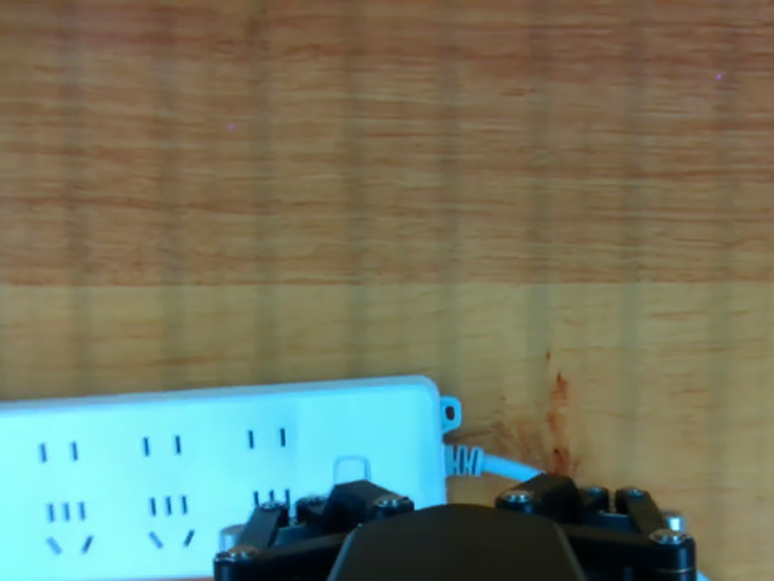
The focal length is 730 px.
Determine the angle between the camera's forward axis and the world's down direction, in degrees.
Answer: 7 degrees
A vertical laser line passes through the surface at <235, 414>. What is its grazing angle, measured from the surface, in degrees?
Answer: 88 degrees
